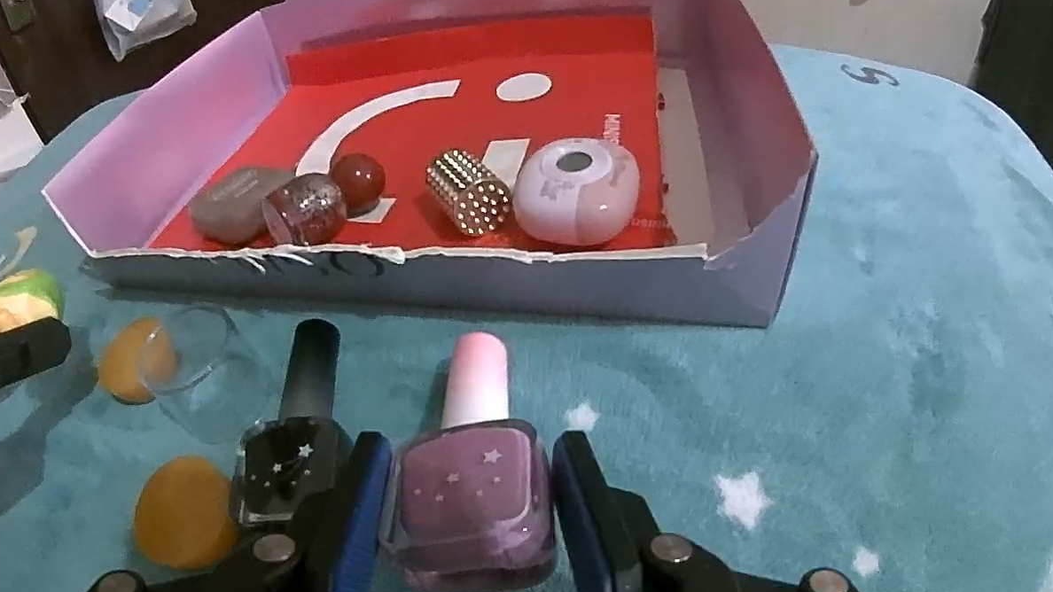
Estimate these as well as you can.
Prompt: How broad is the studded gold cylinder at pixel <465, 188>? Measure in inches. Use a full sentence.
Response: Measured across, the studded gold cylinder at pixel <465, 188> comes to 0.9 in.

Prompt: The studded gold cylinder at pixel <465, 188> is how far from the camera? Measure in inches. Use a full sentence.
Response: The distance from the camera to the studded gold cylinder at pixel <465, 188> is 8.0 in.

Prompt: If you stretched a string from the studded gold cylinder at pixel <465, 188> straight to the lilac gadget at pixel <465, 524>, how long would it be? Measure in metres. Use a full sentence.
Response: From the studded gold cylinder at pixel <465, 188> to the lilac gadget at pixel <465, 524> it is 0.134 m.

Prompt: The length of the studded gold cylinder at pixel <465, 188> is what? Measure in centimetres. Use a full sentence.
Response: End to end, the studded gold cylinder at pixel <465, 188> spans about 3.9 cm.

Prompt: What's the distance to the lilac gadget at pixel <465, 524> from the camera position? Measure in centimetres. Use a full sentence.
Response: Relative to the camera, the lilac gadget at pixel <465, 524> sits at a depth of 10.2 cm.

